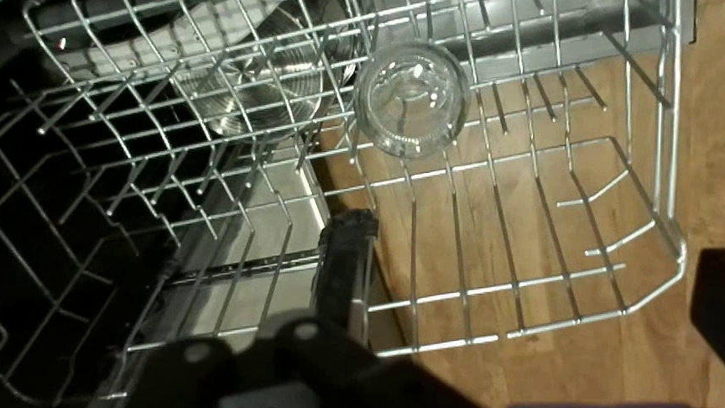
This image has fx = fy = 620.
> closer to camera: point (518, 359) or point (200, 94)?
point (200, 94)
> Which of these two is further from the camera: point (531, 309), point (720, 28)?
point (531, 309)
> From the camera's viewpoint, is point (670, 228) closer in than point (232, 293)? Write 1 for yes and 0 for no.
1
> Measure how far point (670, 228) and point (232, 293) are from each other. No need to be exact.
15 inches
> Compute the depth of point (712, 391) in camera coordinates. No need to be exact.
60 inches
